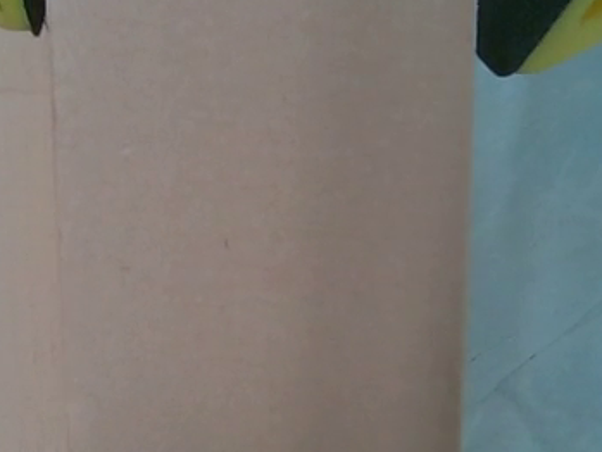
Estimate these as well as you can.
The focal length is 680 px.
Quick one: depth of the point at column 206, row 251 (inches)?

It's roughly 2.4 inches from the lens.

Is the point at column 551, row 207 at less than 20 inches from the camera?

Yes

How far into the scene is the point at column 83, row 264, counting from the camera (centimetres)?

5.9 centimetres, roughly.

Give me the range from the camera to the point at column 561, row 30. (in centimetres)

Maybe 9.2 centimetres.

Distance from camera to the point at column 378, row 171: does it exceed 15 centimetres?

No

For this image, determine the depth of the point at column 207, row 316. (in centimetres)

Roughly 6.1 centimetres.

